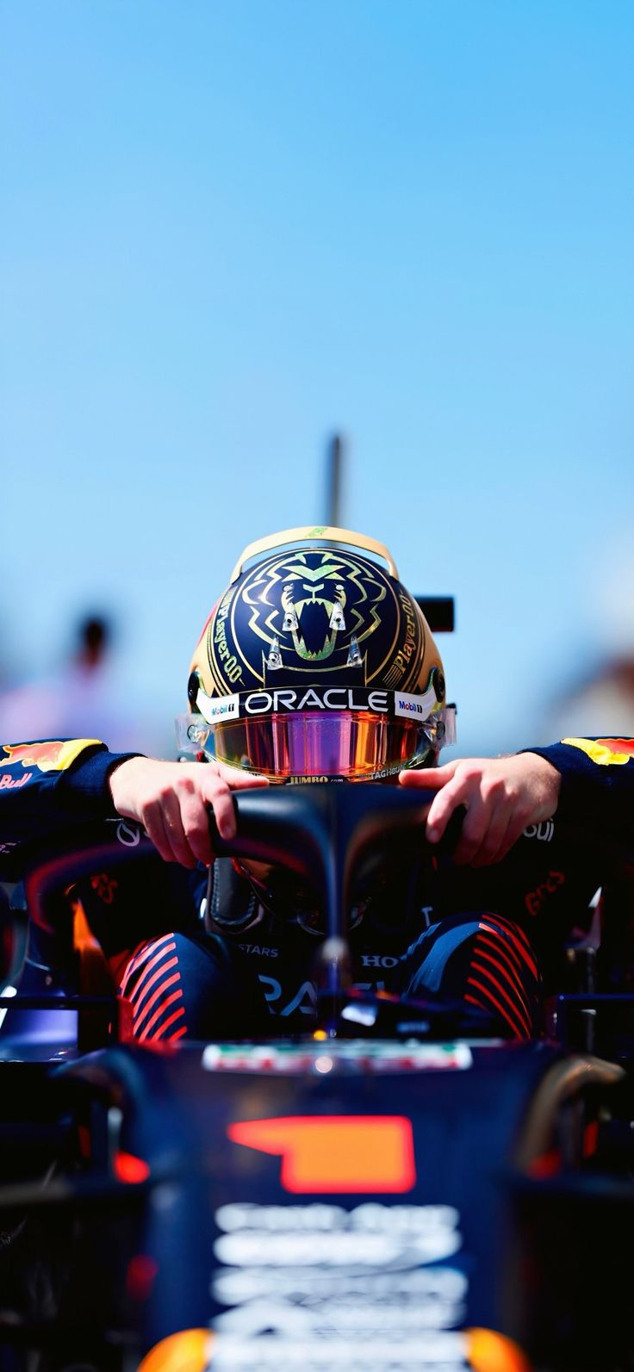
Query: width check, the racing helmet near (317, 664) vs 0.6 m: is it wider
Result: No
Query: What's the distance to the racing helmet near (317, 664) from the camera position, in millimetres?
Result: Roughly 1814 mm
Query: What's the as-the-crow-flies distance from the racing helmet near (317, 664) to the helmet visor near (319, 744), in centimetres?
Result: Roughly 8.2 cm
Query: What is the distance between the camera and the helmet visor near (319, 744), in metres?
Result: Roughly 1.782 m
